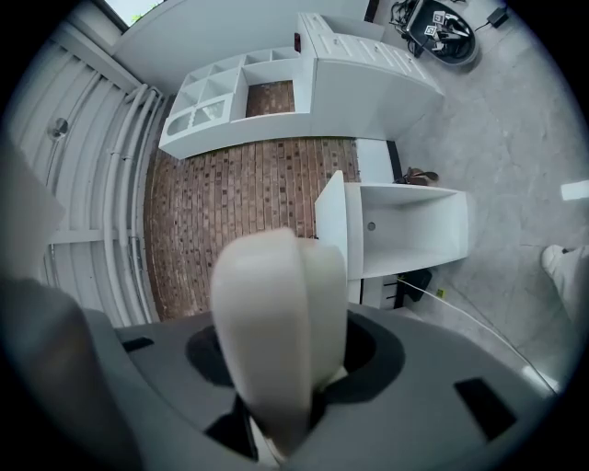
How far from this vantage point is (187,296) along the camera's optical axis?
40.21 inches

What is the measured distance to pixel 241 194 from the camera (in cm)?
98.6

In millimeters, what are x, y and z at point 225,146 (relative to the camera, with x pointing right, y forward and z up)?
(-543, 915, 682)

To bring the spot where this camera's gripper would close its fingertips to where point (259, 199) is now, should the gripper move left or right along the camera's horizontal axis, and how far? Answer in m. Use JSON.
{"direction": "left", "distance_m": 0.253}

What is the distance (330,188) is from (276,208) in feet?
1.917

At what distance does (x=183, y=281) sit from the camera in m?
1.018

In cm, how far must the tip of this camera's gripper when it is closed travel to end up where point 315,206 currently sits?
90.3

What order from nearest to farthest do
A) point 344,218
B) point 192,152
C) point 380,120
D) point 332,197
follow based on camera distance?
point 344,218, point 332,197, point 380,120, point 192,152

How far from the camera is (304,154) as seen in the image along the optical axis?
3.166ft

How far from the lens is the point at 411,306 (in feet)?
2.640

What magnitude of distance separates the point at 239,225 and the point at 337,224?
785 millimetres

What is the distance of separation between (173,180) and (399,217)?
1906 millimetres

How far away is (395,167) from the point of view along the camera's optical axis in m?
0.897

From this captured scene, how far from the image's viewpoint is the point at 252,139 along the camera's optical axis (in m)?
0.881

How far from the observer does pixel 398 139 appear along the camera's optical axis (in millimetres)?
838

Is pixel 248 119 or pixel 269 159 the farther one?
pixel 269 159

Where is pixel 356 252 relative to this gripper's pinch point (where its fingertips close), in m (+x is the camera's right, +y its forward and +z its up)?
(0.199, 0.309, -0.005)

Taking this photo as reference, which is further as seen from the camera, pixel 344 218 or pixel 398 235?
pixel 398 235

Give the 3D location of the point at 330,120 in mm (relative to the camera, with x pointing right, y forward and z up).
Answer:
(225, 730, 723)

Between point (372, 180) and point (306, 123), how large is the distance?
621 mm

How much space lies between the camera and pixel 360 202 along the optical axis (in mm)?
412

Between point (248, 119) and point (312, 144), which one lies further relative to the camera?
point (312, 144)

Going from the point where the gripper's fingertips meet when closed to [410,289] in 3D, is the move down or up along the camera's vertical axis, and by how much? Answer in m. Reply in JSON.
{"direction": "down", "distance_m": 0.355}

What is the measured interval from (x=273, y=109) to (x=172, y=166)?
1076mm

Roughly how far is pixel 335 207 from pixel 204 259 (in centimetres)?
108.1

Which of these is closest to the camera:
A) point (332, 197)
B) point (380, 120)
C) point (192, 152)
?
point (332, 197)

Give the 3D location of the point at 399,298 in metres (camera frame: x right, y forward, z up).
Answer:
(0.838, 0.905, -0.519)
